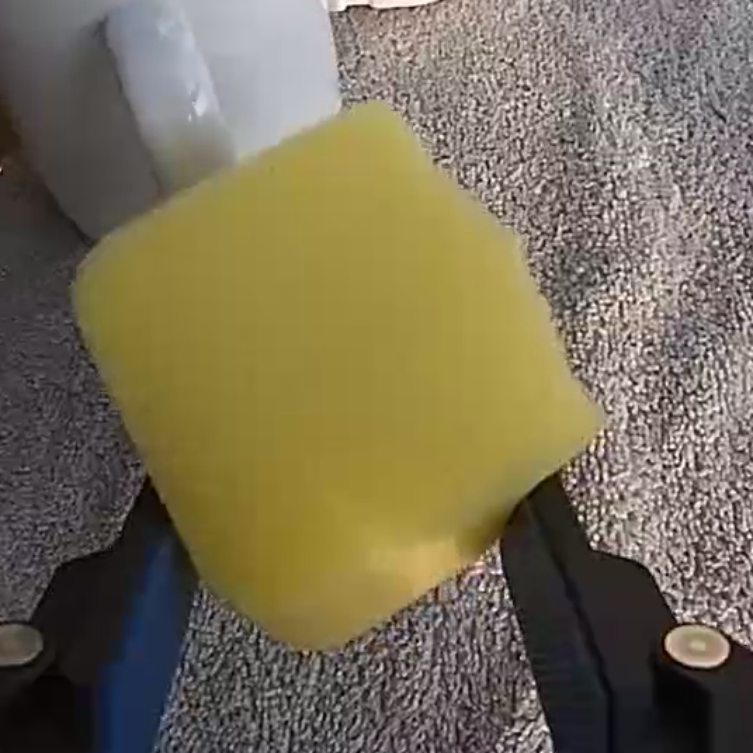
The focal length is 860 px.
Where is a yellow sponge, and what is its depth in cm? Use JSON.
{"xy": [333, 372], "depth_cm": 10.9}
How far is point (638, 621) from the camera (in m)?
0.081
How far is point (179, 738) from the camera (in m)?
0.149
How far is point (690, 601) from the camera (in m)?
0.151
